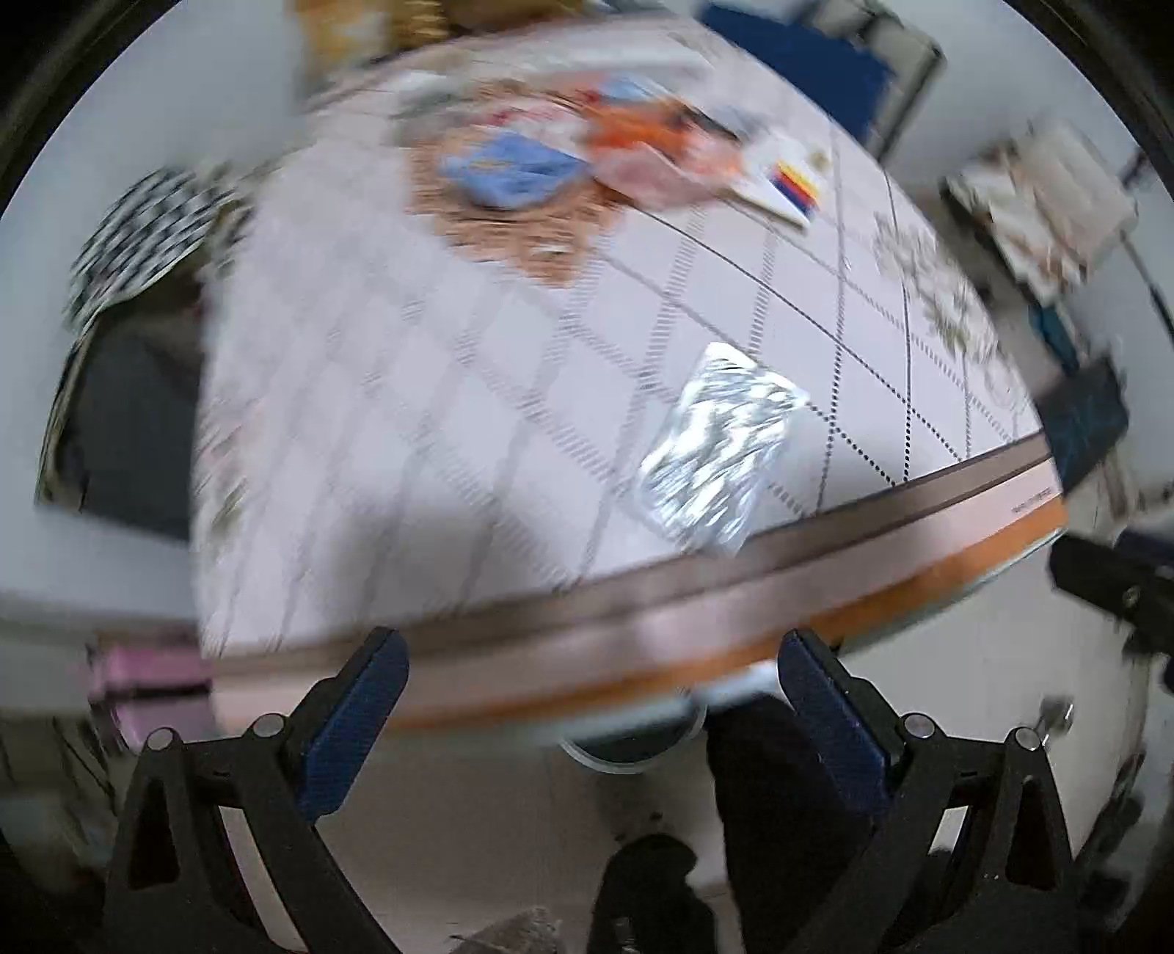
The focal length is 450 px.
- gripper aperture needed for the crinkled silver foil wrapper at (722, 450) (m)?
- 0.067 m
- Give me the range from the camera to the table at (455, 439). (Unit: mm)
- 259 mm
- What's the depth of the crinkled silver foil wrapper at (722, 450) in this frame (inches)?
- 9.6 in
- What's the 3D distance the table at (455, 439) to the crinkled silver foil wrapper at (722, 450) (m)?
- 0.155 m
